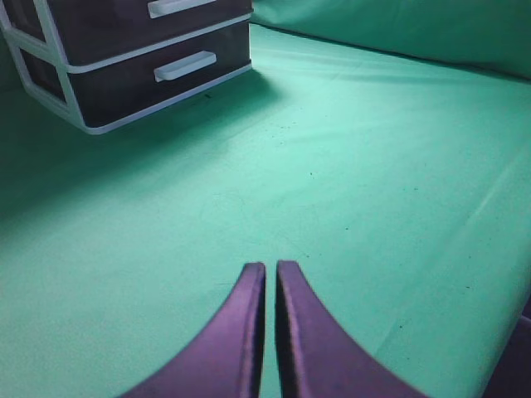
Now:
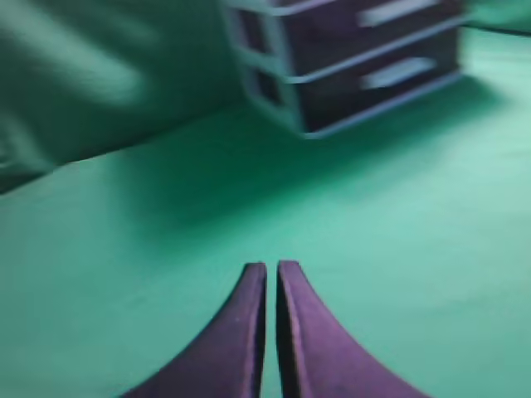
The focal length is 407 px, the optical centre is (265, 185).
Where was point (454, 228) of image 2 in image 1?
[240, 215]
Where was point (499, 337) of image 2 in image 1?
hidden
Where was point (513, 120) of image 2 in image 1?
[289, 113]
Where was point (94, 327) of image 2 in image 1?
out of view
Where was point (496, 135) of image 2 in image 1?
[276, 127]
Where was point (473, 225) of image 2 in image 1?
[256, 210]
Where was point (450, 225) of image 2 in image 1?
[238, 213]
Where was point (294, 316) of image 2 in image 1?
on the gripper
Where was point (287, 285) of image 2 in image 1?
on the gripper
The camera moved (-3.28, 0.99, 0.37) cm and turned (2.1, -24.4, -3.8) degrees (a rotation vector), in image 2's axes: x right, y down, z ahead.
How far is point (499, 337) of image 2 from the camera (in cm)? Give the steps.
Match in image 1: hidden, so can't triangulate
Estimated depth ~ 31.1 cm
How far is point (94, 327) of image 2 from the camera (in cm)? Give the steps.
Match in image 1: out of view, so can't triangulate
Estimated depth ~ 40.9 cm
